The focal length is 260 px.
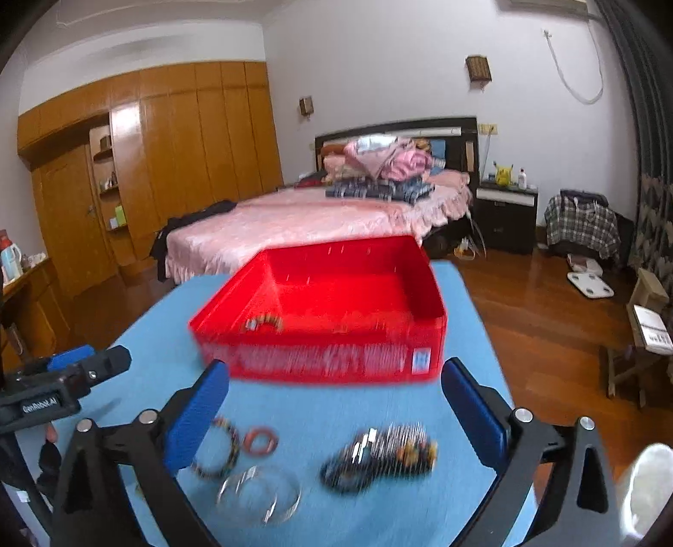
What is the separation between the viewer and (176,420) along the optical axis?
6.2cm

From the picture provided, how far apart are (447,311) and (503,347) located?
0.78 m

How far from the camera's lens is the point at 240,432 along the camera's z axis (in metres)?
0.18

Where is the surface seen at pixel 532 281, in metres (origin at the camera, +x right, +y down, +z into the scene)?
(1.141, 0.034, 1.232)

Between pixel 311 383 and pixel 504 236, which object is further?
pixel 504 236

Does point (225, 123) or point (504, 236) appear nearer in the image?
point (504, 236)

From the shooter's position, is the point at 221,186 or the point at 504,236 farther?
the point at 221,186

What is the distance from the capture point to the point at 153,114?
2083 millimetres

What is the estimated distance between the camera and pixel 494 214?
1604mm

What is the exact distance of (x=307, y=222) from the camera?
1.05 metres

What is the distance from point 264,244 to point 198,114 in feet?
9.60

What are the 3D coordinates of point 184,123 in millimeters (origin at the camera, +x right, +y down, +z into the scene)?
(-1816, -1844, 2418)

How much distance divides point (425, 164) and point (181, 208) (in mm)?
2722

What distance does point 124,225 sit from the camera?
7.429 feet

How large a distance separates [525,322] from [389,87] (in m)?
2.34

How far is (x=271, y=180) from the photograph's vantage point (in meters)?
3.55

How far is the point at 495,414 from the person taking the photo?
6.2 centimetres

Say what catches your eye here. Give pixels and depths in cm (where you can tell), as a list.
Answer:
- red ring (260, 440)
- clear bangle (259, 495)
- nightstand (506, 220): 154.9 cm
- red tray (326, 357): 20.9 cm
- brown bead bracelet (262, 324)
